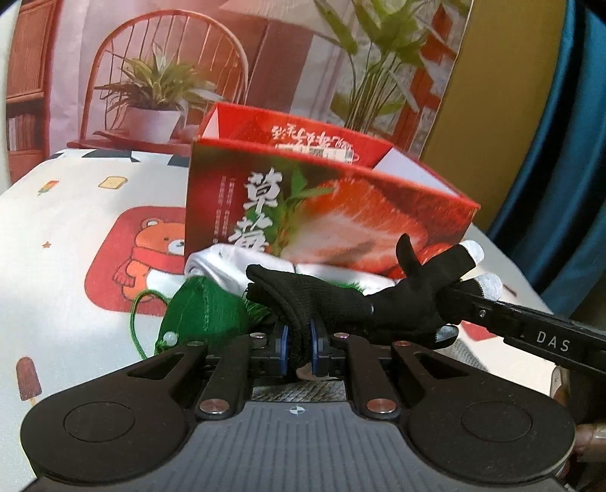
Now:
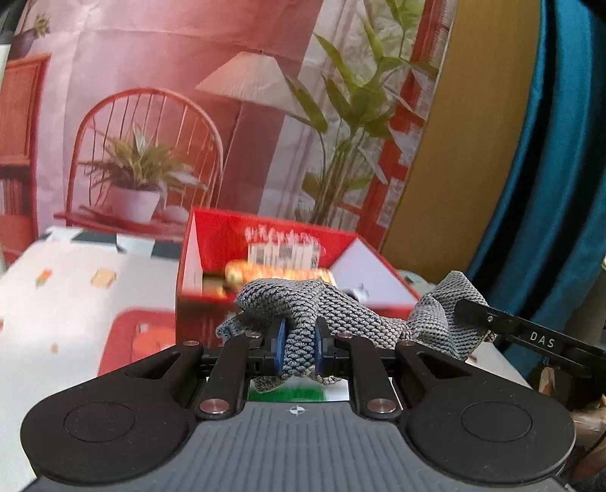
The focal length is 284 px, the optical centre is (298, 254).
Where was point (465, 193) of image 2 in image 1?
[498, 130]
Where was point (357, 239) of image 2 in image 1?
[394, 150]
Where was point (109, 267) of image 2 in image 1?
[120, 174]
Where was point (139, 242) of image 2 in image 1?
[156, 155]
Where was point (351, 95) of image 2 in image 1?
[381, 21]
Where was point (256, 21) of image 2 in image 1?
out of view
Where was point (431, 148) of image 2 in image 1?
[463, 81]
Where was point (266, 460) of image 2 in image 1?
on the gripper
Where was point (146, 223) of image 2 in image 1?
[165, 143]
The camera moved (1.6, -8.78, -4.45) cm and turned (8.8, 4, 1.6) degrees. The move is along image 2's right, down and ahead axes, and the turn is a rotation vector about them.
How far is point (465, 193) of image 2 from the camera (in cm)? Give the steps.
Match in image 1: (498, 130)
Lens distortion: too large to triangulate
Depth: about 72.1 cm
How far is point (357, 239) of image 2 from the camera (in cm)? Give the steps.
Match in image 1: (394, 150)
Lens distortion: too large to triangulate
Depth: about 52.6 cm
